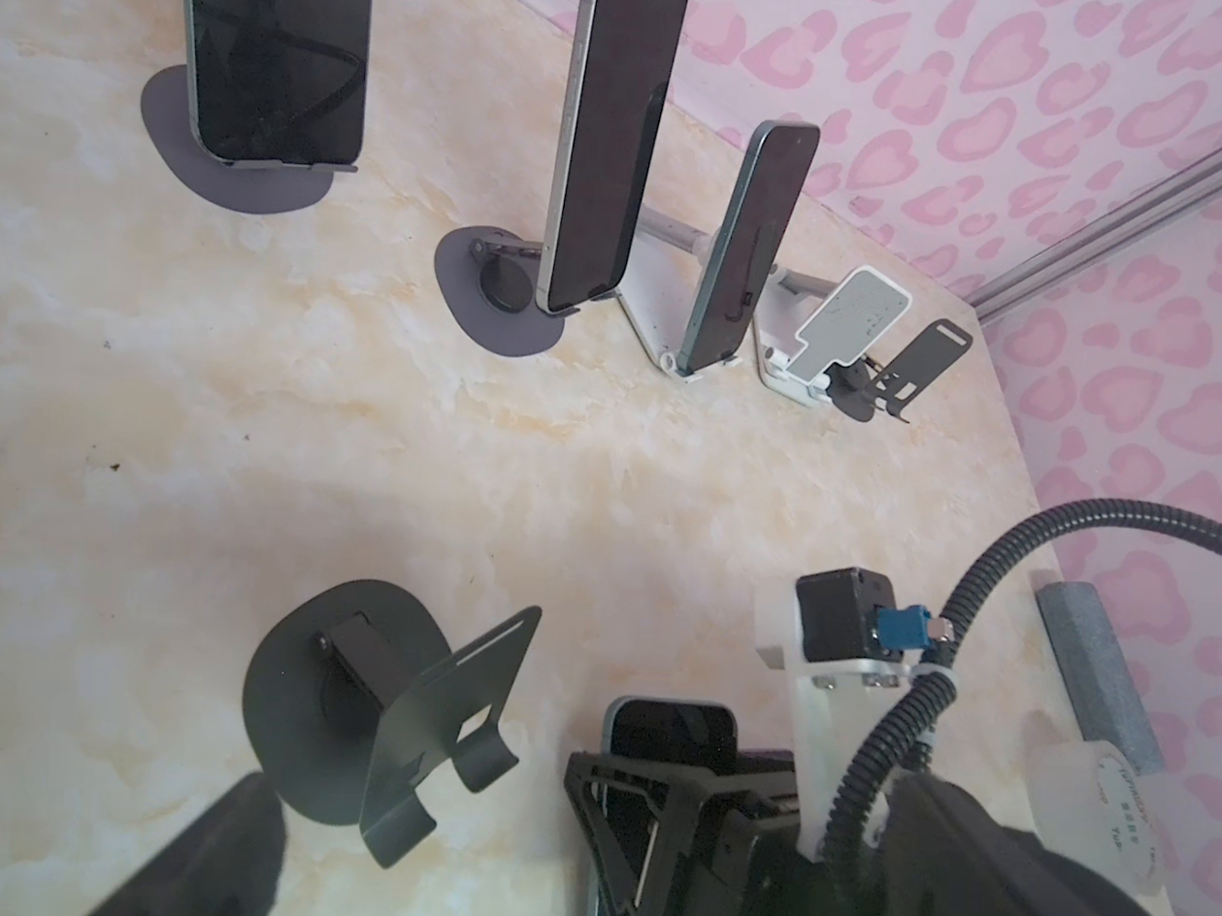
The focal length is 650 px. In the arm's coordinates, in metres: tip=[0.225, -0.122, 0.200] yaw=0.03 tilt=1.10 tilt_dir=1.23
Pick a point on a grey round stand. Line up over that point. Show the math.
Grey round stand: pixel (248, 190)
Going straight down, the gripper lands at: (275, 820)
Offset right in the picture ≈ -0.069 m
Offset up in the picture ≈ 0.252 m
Picture right, in the arm's axes = (cos(yaw), sin(yaw)) = (cos(0.03), sin(0.03)) = (1.000, 0.030)
Picture up, in the arm's axes = (-sin(yaw), cos(yaw)) = (-0.030, 1.000)
Move = offset right × picture right + offset up × picture up = -0.069 × (1.000, 0.030) + 0.252 × (-0.030, 1.000) = (-0.077, 0.250) m
Target = tip + move = (0.225, -0.122) + (-0.077, 0.250) = (0.148, 0.128) m
Length of the move = √((-0.077)² + 0.250²) = 0.262 m
Lined up to begin with (within 0.02 m)? 0.262 ≥ 0.02, so no
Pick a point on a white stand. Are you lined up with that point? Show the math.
White stand: pixel (817, 320)
Going straight down, the gripper lands at: (275, 820)
Offset right in the picture ≈ 0.296 m
Offset up in the picture ≈ 0.304 m
Picture right, in the arm's axes = (cos(yaw), sin(yaw)) = (cos(0.03), sin(0.03)) = (1.000, 0.030)
Picture up, in the arm's axes = (-sin(yaw), cos(yaw)) = (-0.030, 1.000)
Move = offset right × picture right + offset up × picture up = 0.296 × (1.000, 0.030) + 0.304 × (-0.030, 1.000) = (0.287, 0.313) m
Target = tip + move = (0.225, -0.122) + (0.287, 0.313) = (0.512, 0.191) m
Length of the move = √(0.287² + 0.313²) = 0.425 m
Lined up (within 0.02 m)? 0.425 ≥ 0.02, so no
